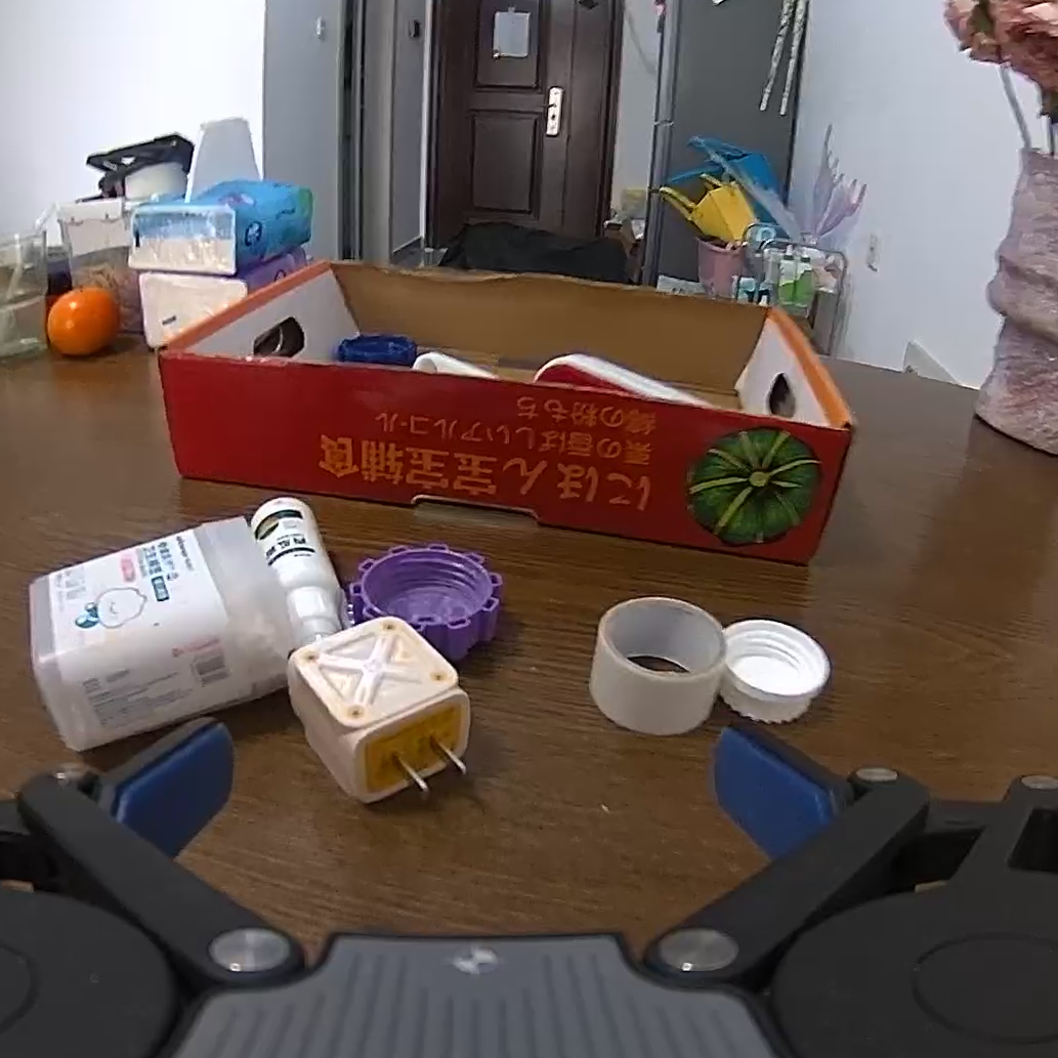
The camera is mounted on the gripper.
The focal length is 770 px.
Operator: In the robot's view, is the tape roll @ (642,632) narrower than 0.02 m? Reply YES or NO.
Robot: NO
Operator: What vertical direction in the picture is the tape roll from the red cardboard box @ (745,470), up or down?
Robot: down
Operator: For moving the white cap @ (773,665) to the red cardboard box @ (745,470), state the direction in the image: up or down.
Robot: up
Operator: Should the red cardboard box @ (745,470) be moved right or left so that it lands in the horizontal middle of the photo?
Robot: left
